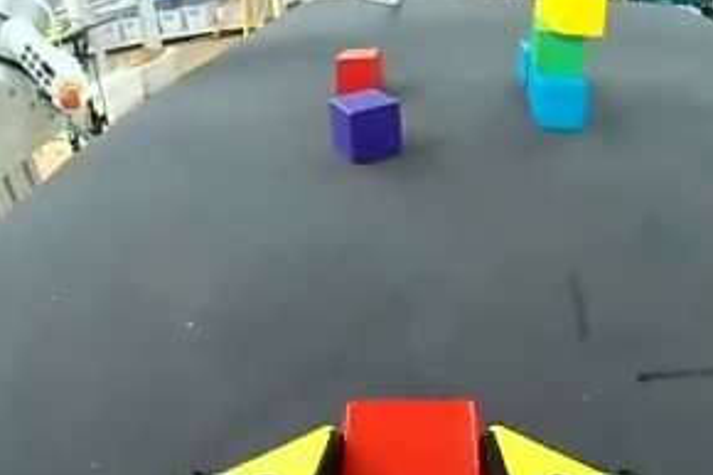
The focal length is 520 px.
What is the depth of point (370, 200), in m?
0.250
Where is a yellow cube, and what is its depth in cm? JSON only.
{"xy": [571, 3], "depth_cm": 28.0}
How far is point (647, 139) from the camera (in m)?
0.306
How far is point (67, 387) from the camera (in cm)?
14.9
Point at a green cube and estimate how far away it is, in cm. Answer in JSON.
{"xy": [554, 52], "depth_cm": 30.6}
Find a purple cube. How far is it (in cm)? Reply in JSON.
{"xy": [362, 114], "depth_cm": 26.9}
